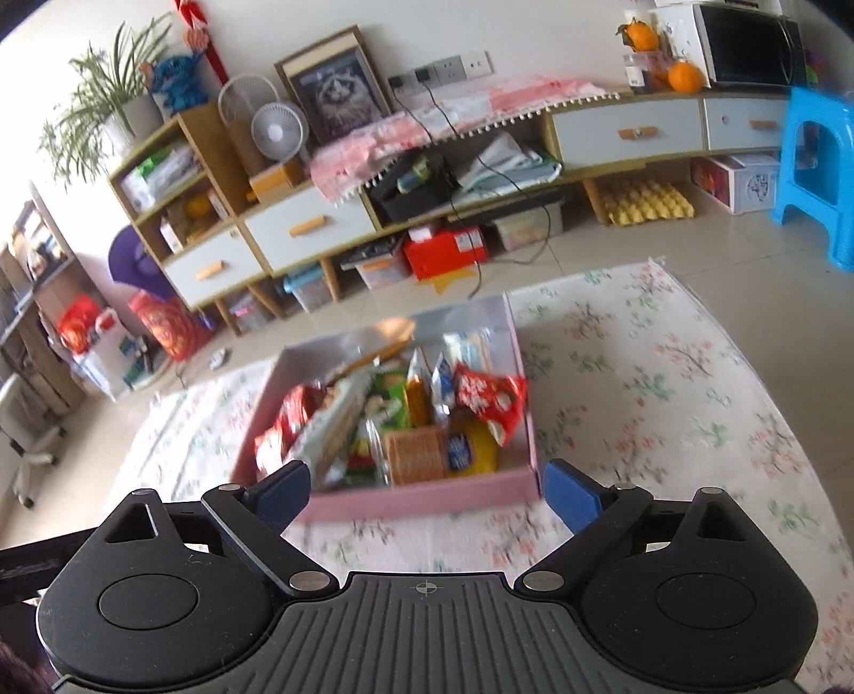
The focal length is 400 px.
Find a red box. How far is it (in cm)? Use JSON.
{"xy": [446, 251], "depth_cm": 112.0}
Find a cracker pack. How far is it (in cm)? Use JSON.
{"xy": [414, 454], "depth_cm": 25.7}
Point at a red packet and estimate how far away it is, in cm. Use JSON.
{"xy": [489, 398], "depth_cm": 27.4}
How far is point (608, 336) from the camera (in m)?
0.344
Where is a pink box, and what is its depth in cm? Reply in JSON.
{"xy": [427, 498], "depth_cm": 25.5}
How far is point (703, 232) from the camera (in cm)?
90.9
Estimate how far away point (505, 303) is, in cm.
36.6
